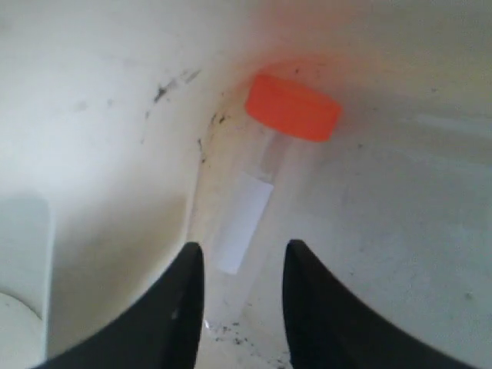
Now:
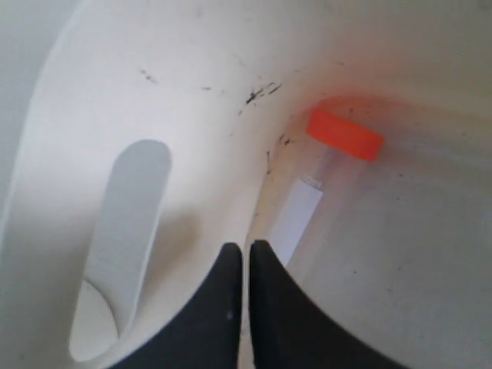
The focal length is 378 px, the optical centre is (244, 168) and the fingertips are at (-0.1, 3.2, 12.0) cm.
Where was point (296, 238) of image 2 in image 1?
[246, 240]
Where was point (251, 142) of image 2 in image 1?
[176, 138]
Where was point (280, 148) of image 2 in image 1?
[215, 129]
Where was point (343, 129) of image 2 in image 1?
[291, 106]
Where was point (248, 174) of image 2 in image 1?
[179, 173]
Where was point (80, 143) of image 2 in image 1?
out of view
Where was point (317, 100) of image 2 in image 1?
[255, 70]
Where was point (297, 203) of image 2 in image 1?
[244, 198]
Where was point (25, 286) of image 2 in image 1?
out of view
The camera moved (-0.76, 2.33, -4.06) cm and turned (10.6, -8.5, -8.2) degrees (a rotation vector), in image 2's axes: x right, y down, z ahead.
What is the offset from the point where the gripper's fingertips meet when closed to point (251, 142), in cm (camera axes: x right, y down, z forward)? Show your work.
In image 1: (176, 138)
Lens distortion: small
Without the rotation = (176, 138) rotated by (-10.6, 8.5, 8.2) degrees = (233, 203)
Shift in y = 203 - 142 = 61 px
Pixels from centre = 203 - 168 = 35 px
Depth = (focal length * move down - pixels from centre * move ahead) / shift = (378 * 2.33 - 35 * (-4.06)) / 61 = (880.74 - (-142.1)) / 61 = 1022.84 / 61 = 16.8 cm
Right of the camera = (x - centre x) * depth / focal length = (251 - 244) * 16.8 / 378 = 0.3 cm
Down from the camera = (y - centre y) * depth / focal length = (142 - 168) * 16.8 / 378 = -1.2 cm
Offset = (right, down, depth) - fingertips = (0.3, -1.2, 16.8) - (-0.1, 3.2, 12.0) = (0.4, -4.4, 4.8) cm
Would closing now pinch that exact spot? no
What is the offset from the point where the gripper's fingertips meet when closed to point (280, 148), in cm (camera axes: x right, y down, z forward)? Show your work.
In image 1: (215, 129)
Lens distortion: small
Without the rotation = (215, 129) rotated by (-10.6, 8.5, 8.2) degrees = (272, 199)
Shift in y = 199 - 148 = 51 px
Pixels from centre = 199 - 168 = 31 px
Depth = (focal length * move down - pixels from centre * move ahead) / shift = (378 * 2.33 - 31 * (-4.06)) / 51 = (880.74 - (-125.86)) / 51 = 1006.6 / 51 = 19.7 cm
Right of the camera = (x - centre x) * depth / focal length = (280 - 244) * 19.7 / 378 = 1.9 cm
Down from the camera = (y - centre y) * depth / focal length = (148 - 168) * 19.7 / 378 = -1.0 cm
Offset = (right, down, depth) - fingertips = (1.9, -1.0, 19.7) - (-0.1, 3.2, 12.0) = (2.0, -4.2, 7.7) cm
Would closing now pinch that exact spot? no
